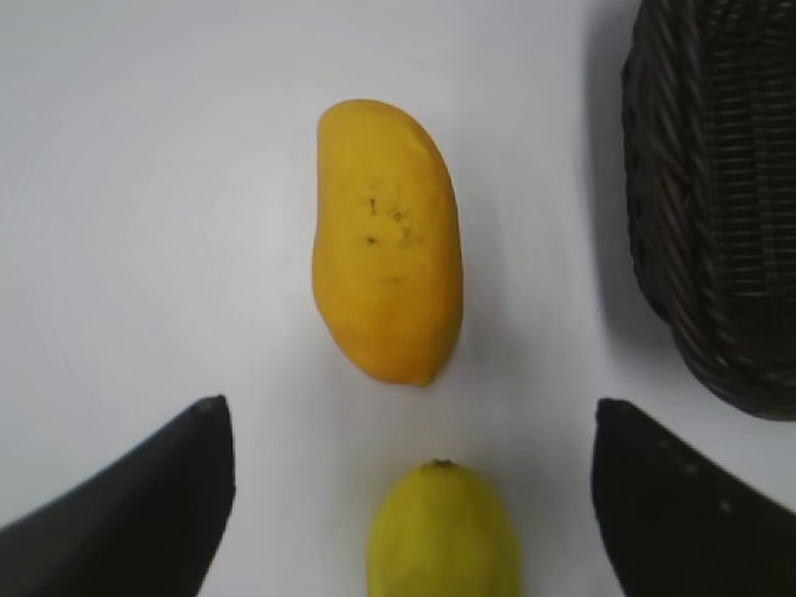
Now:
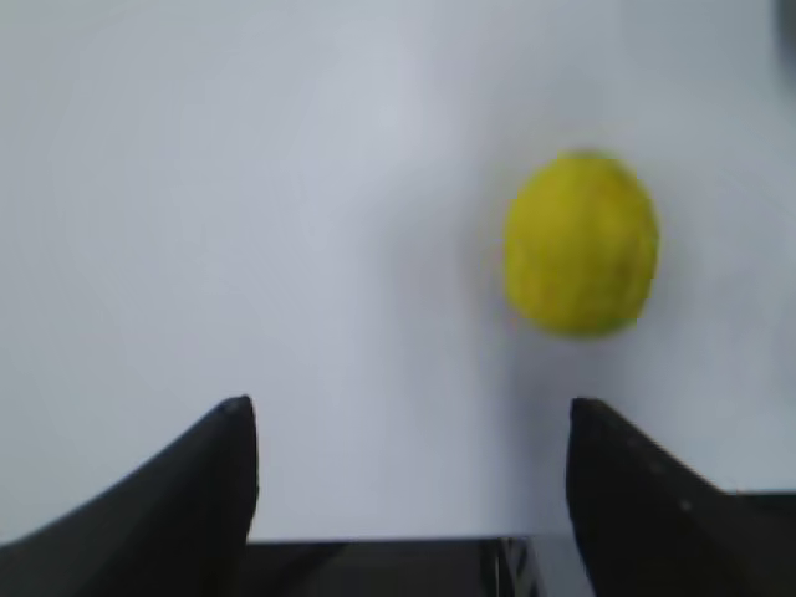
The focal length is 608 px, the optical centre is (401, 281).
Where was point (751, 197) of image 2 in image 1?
hidden
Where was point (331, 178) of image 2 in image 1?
hidden
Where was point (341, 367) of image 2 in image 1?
out of view
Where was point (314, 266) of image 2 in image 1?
hidden
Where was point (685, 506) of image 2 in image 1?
on the gripper
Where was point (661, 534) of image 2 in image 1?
on the gripper
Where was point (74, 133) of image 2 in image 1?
out of view
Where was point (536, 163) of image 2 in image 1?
[405, 451]
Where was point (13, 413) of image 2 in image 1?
out of view
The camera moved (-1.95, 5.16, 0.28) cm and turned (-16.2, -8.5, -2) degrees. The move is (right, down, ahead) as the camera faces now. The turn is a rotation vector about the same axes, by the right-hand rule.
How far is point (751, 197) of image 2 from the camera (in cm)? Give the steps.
In image 1: hidden, so can't triangulate
Depth by eye ≈ 26.8 cm
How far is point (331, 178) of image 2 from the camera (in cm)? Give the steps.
In image 1: hidden, so can't triangulate
Depth by eye ≈ 29.6 cm
